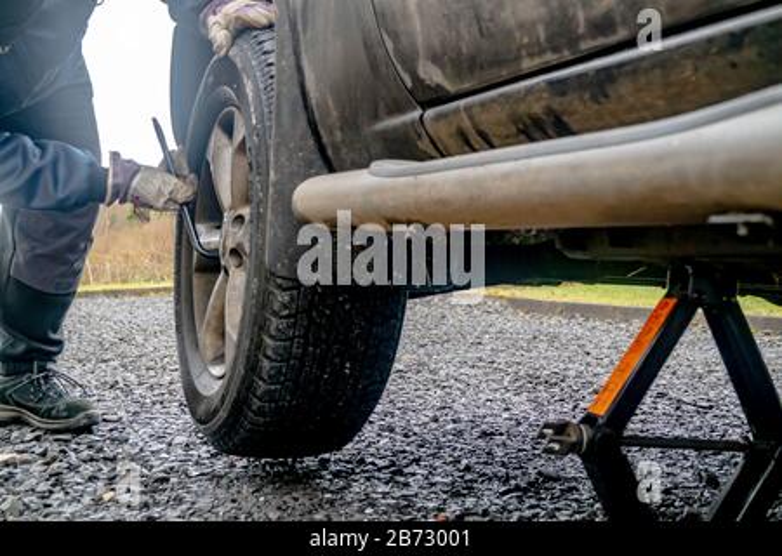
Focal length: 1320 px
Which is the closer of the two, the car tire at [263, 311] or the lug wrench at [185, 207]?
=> car tire
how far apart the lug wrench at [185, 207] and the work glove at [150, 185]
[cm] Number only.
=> 8
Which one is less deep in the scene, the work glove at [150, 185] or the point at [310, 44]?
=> point at [310, 44]
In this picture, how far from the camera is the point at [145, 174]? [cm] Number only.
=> 257
